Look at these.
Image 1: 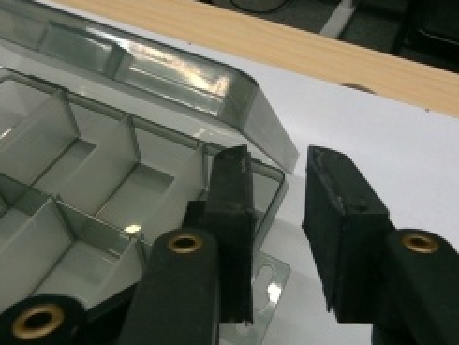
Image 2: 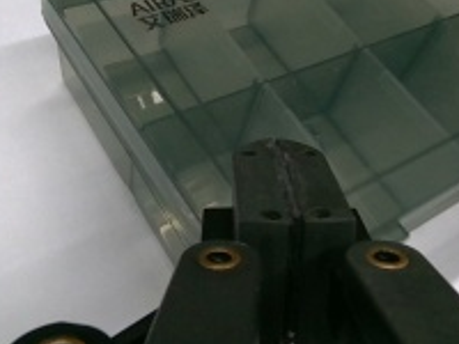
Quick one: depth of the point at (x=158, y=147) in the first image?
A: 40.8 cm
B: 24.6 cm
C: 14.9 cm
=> B
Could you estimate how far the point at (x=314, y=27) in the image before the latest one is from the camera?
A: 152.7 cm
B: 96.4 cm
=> A
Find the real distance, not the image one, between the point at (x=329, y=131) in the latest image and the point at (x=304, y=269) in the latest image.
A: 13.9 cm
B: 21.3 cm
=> A
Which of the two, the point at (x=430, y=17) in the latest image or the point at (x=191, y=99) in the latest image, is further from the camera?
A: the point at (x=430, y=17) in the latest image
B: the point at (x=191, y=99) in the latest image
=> A
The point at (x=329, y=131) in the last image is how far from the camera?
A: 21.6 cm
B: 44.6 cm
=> A
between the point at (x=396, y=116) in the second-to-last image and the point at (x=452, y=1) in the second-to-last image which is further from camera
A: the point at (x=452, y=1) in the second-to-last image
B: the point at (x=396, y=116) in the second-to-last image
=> A
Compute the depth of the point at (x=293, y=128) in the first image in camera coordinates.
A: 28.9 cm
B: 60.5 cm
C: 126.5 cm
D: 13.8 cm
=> A
